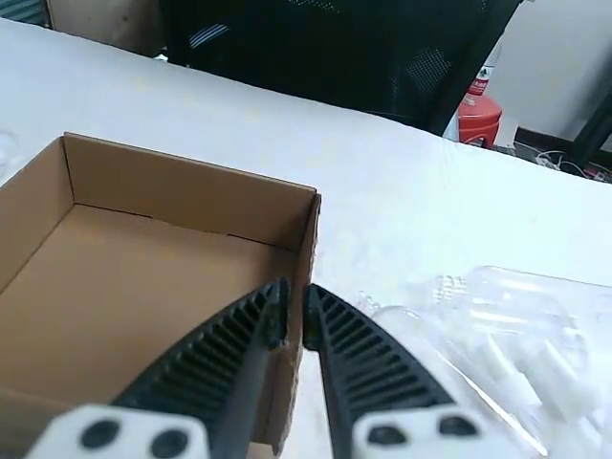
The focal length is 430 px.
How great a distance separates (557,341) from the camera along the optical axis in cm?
27.4

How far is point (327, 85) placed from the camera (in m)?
0.616

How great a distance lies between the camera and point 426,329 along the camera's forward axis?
259mm

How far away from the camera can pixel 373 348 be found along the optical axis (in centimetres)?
10.2

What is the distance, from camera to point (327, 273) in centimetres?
27.6

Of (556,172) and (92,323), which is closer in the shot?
(92,323)

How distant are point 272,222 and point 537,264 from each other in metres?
0.205

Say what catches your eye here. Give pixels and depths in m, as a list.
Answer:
- red stool [478, 115]: 1.303 m
- black chair [335, 48]: 0.569 m

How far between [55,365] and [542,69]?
2.209 m

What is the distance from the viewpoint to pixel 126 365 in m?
0.207

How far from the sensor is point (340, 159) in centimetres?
38.0

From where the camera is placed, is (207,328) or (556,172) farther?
(556,172)

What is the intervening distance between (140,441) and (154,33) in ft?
5.593

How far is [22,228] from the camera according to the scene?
0.745 ft

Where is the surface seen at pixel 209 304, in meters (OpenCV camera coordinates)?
(-0.059, 0.042, 0.241)

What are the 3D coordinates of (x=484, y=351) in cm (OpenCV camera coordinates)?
(9.2, 6.7, 23.7)

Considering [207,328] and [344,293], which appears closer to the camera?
[207,328]

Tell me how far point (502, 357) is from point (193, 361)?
19.2cm
